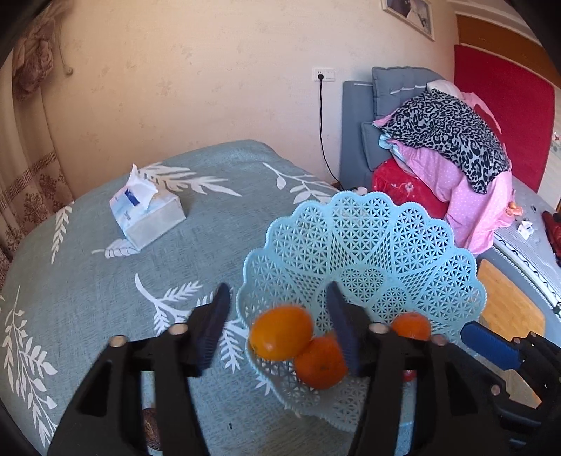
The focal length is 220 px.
**Out of pixel x=200, y=239 and pixel x=314, y=357, which is closer in?**
pixel x=314, y=357

**Judging by depth only, is pixel x=240, y=180 nearer to the viewer than pixel x=335, y=102?**
yes

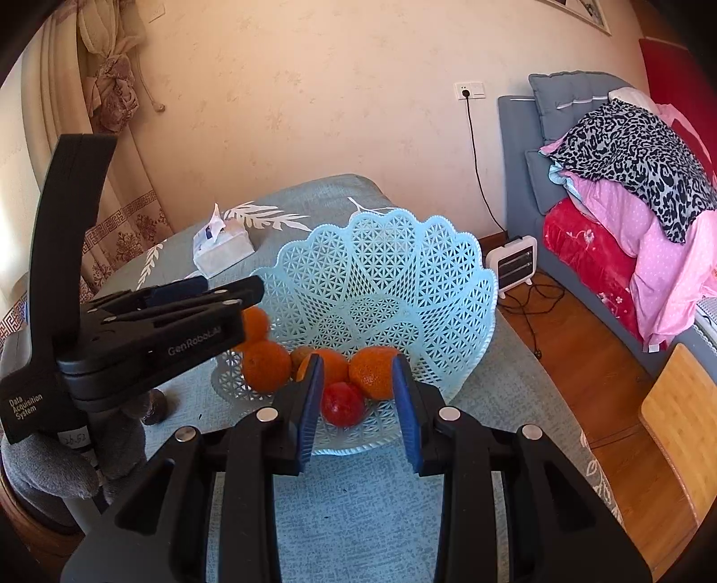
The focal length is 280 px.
**Out of pixel x=282, y=137 and pixel x=445, y=198, which is closer in?**
pixel x=282, y=137

**Judging by depth only, is pixel x=123, y=340 nearer to the viewer than pixel x=316, y=310?**
yes

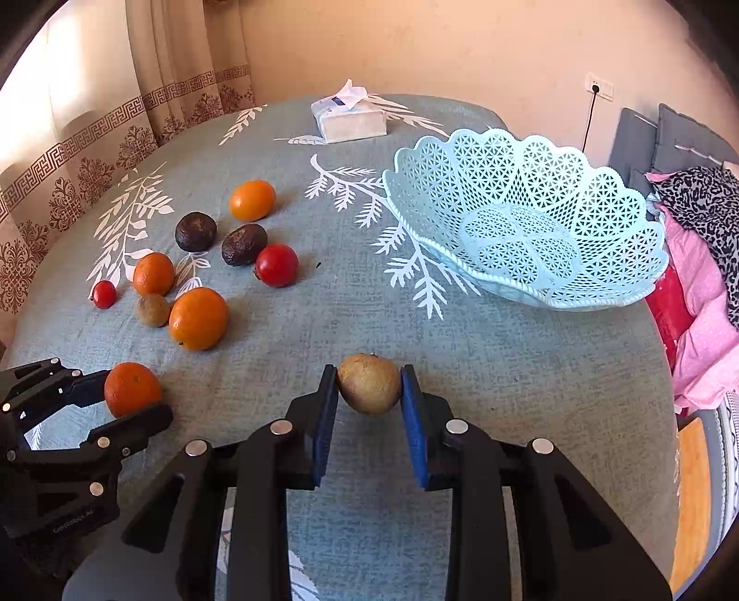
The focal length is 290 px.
**Out of pixel x=499, y=263 and pixel x=317, y=80, which is closer in?**
pixel x=499, y=263

**Judging by depth only, is pixel x=174, y=118 nearer to the viewer than pixel x=342, y=386?**
no

